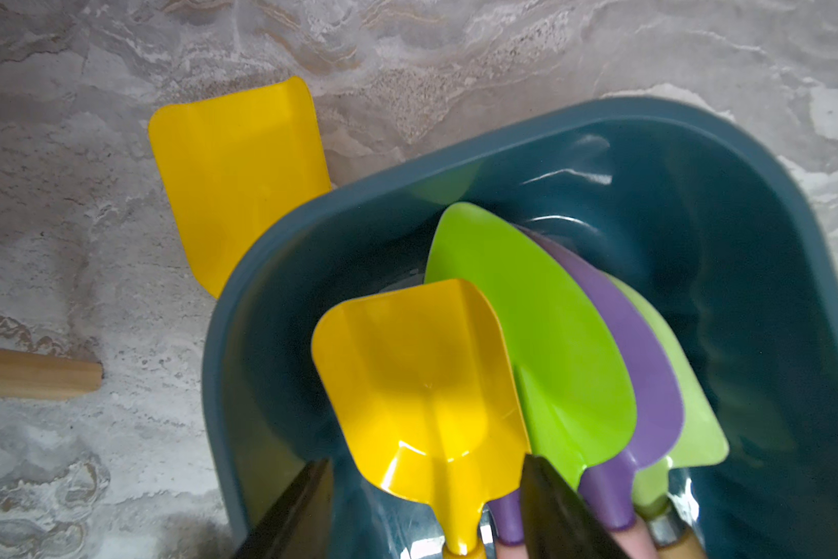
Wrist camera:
**Question:** How far is it, along the gripper's heading, from the fingertips to the yellow shovel near 237,146?
[A] 1.6 inches [B] 0.8 inches [C] 3.4 inches [D] 0.4 inches
**Answer:** C

**Question:** How far is it, along the gripper's heading, from the fingertips to the purple blade near 604,485?
**Answer:** 0.5 inches.

**Question:** what in-plane offset gets the end effector aligned with the purple blade near 604,485 in the wrist cam view
[A] right by 2.4 inches, up by 1.0 inches [B] left by 2.4 inches, down by 1.0 inches [C] right by 2.4 inches, down by 1.0 inches [D] left by 2.4 inches, up by 1.0 inches
**Answer:** C

